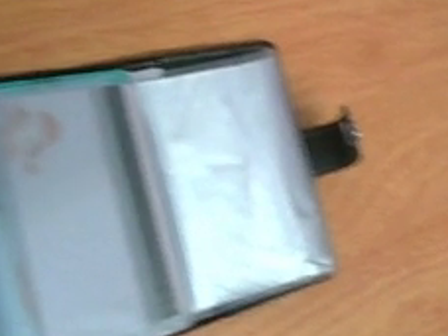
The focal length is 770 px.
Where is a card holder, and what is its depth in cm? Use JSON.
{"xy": [177, 219], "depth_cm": 28.1}
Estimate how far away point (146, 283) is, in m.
0.27
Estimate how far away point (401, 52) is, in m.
0.39
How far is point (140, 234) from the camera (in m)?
0.27
